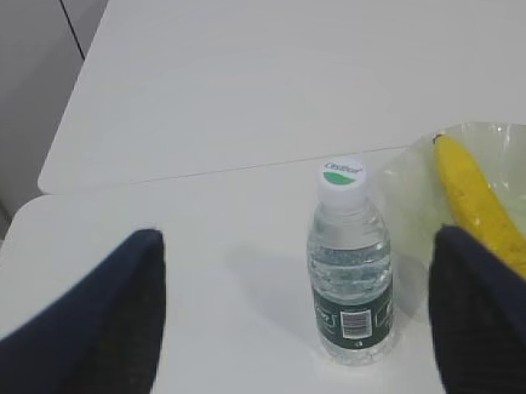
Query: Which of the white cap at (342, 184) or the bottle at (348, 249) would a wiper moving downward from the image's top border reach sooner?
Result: The white cap.
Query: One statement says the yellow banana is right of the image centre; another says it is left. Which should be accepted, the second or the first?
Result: The first.
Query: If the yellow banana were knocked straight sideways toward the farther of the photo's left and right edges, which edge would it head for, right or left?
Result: Left.
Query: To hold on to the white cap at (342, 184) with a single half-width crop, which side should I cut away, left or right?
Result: Left.
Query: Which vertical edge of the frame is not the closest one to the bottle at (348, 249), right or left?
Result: Left.
